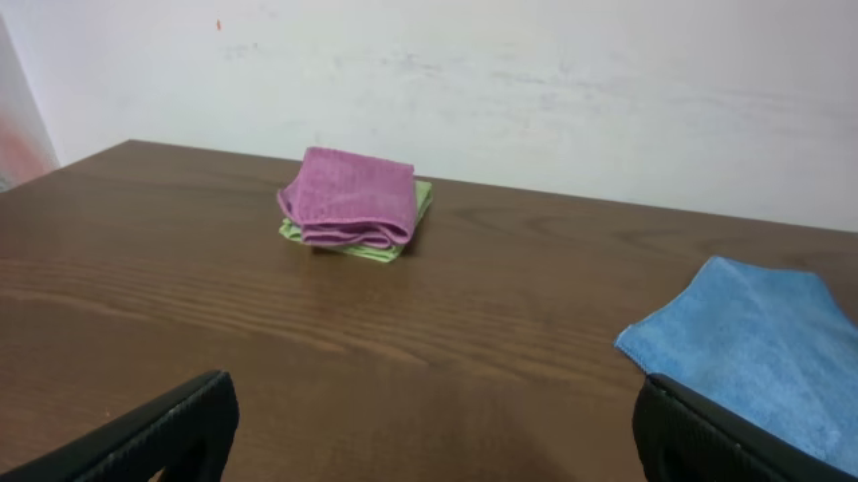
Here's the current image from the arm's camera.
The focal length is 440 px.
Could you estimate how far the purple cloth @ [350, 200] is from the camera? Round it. It's roughly 0.42 m from the lens.
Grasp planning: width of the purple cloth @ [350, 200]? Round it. It's about 0.15 m across.
